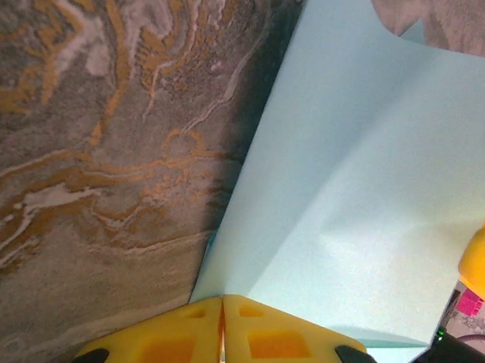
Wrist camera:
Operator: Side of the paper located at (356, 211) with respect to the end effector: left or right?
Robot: right
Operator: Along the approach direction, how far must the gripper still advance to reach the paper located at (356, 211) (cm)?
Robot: 2.5
